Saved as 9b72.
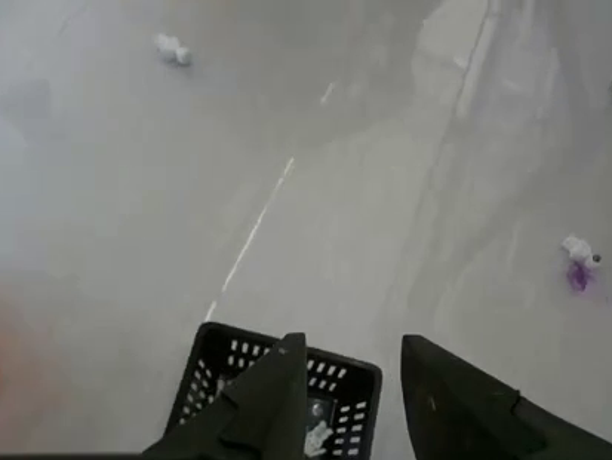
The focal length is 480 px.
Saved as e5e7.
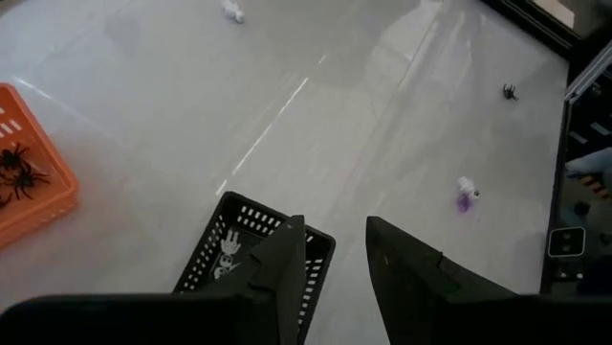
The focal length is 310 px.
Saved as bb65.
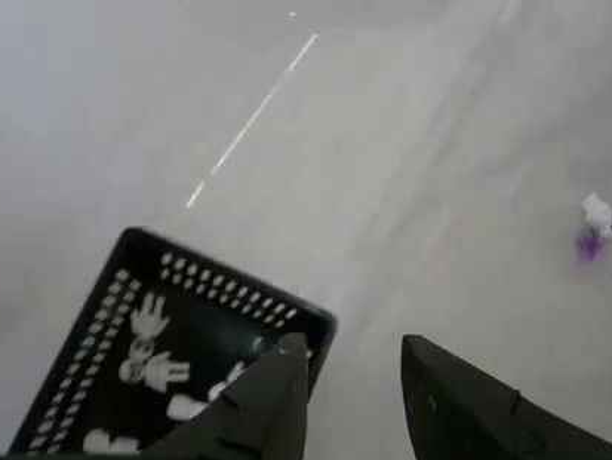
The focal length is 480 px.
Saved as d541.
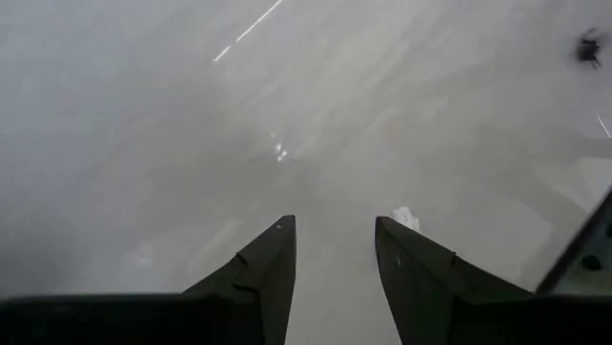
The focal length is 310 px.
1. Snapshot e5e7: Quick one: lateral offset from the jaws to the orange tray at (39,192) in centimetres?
left: 25.3 cm
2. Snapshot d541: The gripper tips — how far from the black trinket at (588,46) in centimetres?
approximately 30.6 cm
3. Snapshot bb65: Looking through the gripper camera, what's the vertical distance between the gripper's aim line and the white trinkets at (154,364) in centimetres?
down: 7.9 cm
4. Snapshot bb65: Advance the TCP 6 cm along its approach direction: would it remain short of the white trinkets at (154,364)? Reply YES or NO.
YES
